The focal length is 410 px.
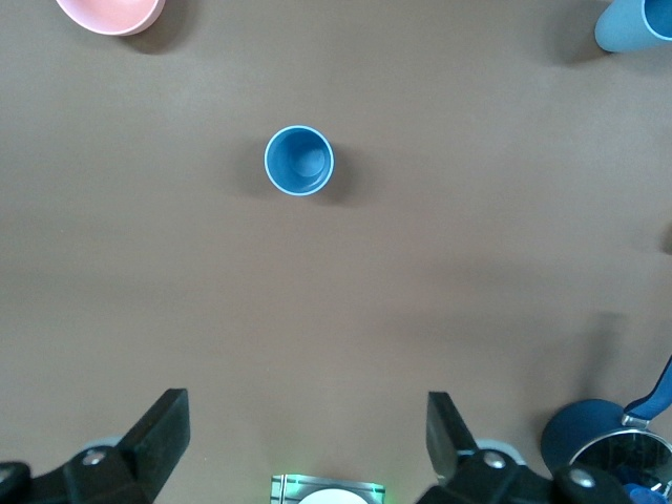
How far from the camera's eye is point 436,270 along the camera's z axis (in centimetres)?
60.0

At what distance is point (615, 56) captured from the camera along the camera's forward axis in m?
0.52

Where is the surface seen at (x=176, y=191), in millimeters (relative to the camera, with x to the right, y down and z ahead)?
(-231, -89, 578)

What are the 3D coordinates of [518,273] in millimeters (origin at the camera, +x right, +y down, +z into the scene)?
(265, 29, 599)

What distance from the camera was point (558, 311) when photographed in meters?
0.61

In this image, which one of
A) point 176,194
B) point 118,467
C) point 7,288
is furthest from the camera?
point 7,288

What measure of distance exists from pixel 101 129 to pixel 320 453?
60.4 cm

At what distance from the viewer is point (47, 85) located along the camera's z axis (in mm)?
545

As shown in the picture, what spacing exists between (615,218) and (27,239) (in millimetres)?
861

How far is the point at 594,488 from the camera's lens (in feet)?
0.30

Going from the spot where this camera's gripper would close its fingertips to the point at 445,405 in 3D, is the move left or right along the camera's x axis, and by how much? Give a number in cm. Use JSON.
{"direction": "right", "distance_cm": 4.6}

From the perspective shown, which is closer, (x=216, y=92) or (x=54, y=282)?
(x=216, y=92)

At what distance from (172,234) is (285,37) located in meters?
0.32

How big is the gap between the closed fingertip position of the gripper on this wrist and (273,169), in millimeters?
362

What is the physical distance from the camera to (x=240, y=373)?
64.9 cm

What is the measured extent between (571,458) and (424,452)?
219 millimetres

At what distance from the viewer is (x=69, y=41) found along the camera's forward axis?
0.53 meters

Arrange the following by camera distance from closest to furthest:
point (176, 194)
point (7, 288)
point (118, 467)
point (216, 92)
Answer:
point (118, 467)
point (216, 92)
point (176, 194)
point (7, 288)

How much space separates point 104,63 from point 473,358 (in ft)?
2.22

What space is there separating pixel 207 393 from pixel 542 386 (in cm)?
54.0

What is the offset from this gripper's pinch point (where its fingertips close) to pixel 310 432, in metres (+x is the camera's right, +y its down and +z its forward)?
(-0.037, 0.237, 0.509)

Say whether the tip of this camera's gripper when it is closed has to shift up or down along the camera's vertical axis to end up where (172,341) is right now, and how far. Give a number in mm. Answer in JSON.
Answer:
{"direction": "down", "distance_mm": 79}

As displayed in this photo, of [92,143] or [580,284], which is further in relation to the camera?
[580,284]

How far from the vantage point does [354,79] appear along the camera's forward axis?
53.7cm

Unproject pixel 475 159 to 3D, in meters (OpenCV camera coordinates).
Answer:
(0.188, -0.131, 0.560)

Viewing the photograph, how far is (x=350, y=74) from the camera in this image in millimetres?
536

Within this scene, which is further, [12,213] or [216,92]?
[12,213]
